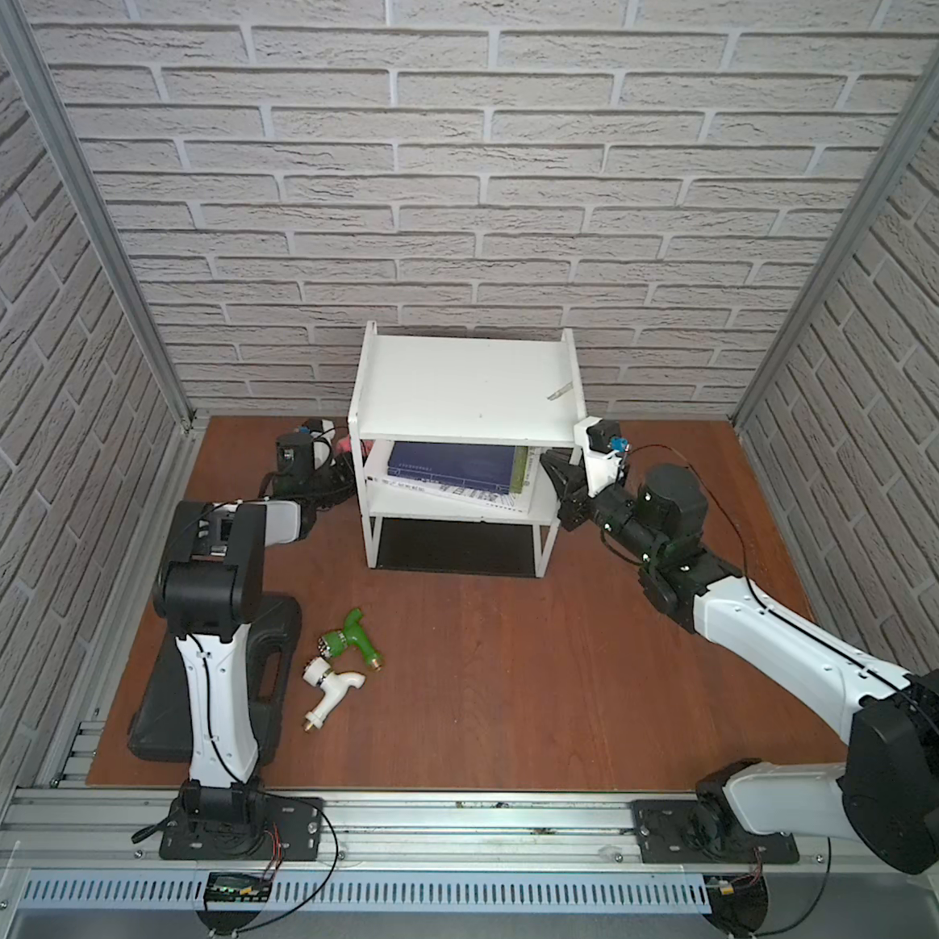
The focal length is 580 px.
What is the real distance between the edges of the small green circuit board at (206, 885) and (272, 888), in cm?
8.4
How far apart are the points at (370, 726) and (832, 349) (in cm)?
97.3
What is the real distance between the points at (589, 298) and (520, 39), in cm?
42.4
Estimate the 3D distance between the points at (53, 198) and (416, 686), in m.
0.886
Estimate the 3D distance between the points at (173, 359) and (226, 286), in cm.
21.9
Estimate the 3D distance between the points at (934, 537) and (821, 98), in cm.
61.8
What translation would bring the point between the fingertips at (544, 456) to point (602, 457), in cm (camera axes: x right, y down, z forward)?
4.3, 0.4, -12.7
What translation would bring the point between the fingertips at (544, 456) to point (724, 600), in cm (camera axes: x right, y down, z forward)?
13.7, 14.8, -22.1
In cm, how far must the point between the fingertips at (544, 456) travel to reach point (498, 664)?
33.7
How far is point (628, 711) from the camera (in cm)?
85.8
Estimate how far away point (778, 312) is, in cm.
106.6
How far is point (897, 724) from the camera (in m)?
0.424
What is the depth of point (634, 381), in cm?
120.4
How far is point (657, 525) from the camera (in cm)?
63.9
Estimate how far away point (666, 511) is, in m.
0.620
